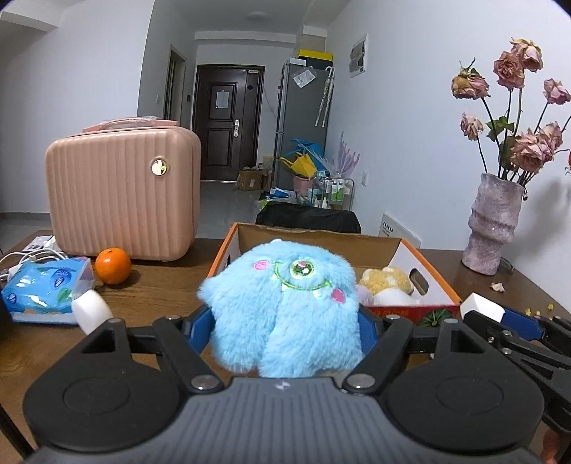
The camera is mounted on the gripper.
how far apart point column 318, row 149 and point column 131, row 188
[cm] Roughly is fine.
It comes to 232 cm.
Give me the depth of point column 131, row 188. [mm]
Estimated at 376 mm.
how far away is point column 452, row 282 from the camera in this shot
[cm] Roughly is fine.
48 cm from the camera.
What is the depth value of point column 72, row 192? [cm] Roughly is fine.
Its depth is about 36 cm.
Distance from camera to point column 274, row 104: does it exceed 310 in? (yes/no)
no
